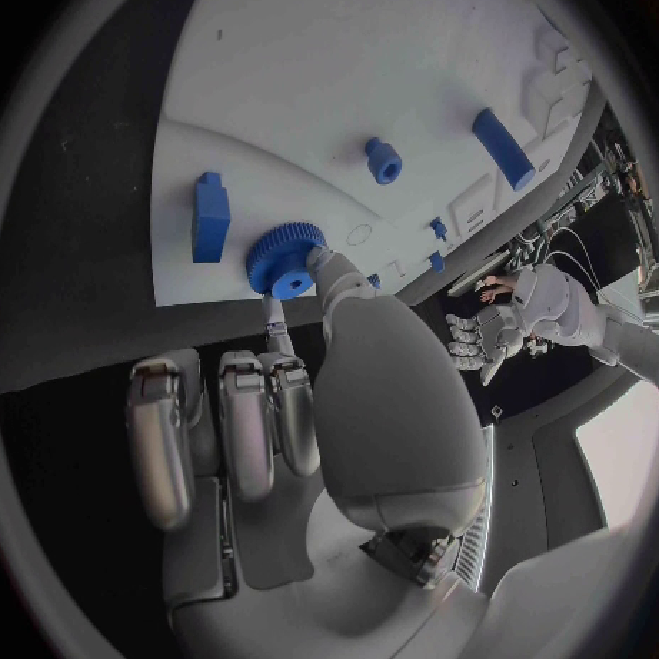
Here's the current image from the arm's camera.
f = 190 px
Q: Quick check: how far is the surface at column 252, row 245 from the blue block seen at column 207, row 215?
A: 58 mm.
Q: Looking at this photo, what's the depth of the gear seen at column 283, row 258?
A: 121 mm.
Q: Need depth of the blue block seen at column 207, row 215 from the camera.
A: 57 mm.
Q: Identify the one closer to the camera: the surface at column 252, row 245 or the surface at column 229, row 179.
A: The surface at column 229, row 179.
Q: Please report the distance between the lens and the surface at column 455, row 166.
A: 107 mm.
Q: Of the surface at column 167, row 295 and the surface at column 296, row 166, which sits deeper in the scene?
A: The surface at column 167, row 295.
